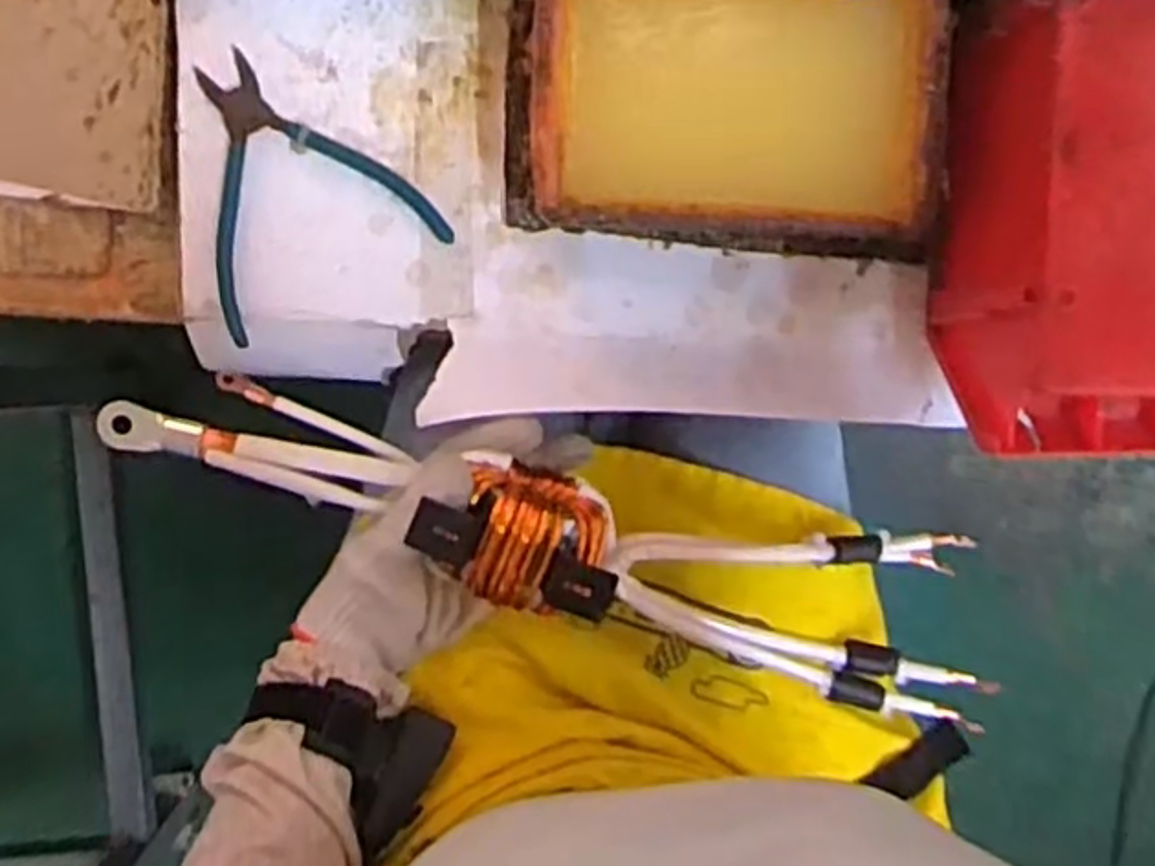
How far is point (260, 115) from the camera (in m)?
0.56
